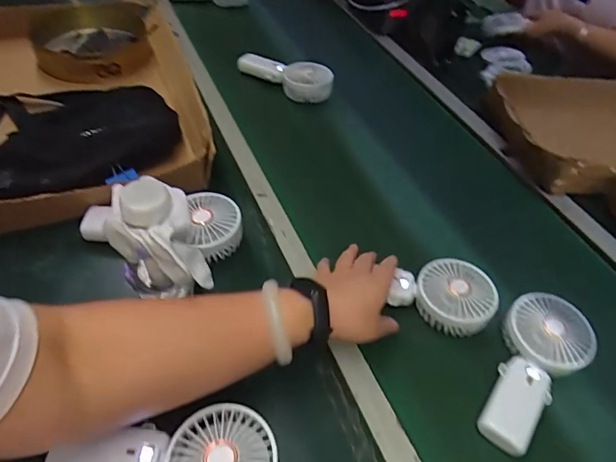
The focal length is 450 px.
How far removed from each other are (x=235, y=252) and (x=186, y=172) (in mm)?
125

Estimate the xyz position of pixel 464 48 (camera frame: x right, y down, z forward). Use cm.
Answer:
(33.7, -39.4, 96.9)

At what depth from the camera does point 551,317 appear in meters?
0.496

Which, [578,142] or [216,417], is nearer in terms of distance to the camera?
[216,417]

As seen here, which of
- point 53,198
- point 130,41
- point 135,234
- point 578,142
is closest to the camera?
point 135,234

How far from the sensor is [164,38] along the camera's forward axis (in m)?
0.750

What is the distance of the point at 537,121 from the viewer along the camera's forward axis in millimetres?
921

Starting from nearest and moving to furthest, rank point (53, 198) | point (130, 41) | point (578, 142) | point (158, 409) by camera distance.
point (158, 409) < point (53, 198) < point (130, 41) < point (578, 142)

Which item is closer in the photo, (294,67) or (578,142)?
(294,67)

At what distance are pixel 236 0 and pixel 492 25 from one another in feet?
1.903

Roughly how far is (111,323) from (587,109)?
96.3 centimetres

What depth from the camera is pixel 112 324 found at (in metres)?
0.332

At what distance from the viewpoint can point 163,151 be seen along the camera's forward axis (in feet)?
1.947

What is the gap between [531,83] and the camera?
85.3cm

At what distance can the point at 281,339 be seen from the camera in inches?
15.70

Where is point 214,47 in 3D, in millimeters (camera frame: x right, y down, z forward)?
(-180, -352, 863)

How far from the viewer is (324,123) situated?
0.826 metres

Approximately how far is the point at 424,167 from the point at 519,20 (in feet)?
1.470

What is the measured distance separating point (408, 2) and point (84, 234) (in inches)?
29.90

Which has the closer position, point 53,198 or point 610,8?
point 53,198

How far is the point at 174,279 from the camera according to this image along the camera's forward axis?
409 mm

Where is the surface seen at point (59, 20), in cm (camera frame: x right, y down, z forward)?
(-42.6, -36.2, 77.1)

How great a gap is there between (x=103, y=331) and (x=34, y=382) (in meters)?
0.053
